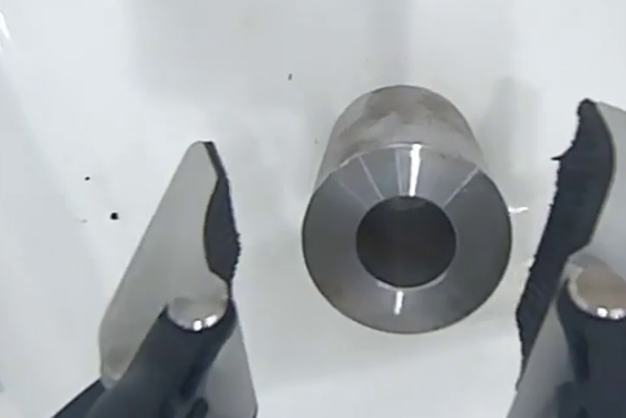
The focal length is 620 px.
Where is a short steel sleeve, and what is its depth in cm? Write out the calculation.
Location: (406, 223)
Edges: (306, 257), (485, 173)
Span in the image = sqrt((485 - 306)^2 + (257 - 173)^2) = 198 px
Physical span ≈ 3.4 cm
Depth = focal length * physical span / span in the image = 620 * 3.4 / 198 = 10.6 cm
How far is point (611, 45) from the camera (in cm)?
14.6
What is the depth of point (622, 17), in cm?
14.4
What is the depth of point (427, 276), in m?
0.107
